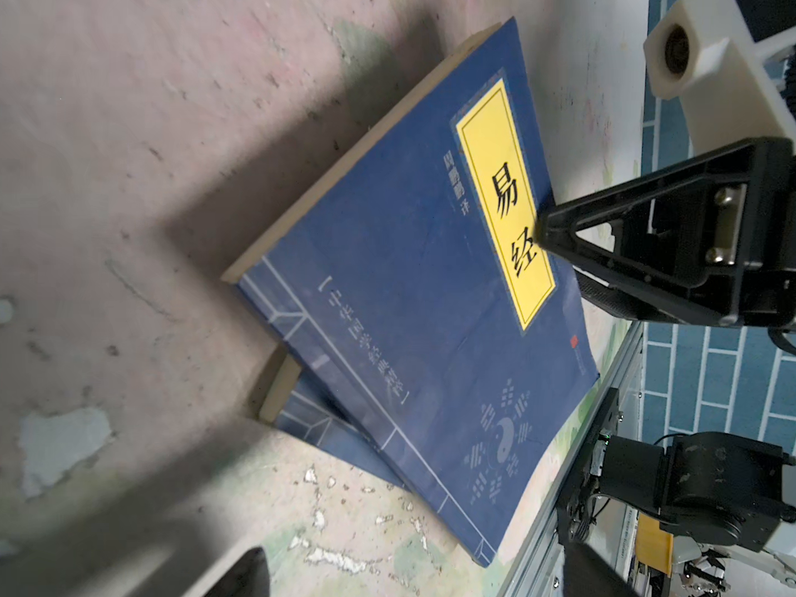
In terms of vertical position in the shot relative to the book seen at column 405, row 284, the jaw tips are further down.
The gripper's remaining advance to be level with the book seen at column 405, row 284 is 50 millimeters.
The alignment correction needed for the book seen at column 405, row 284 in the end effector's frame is 2 millimeters to the left and 51 millimeters up.
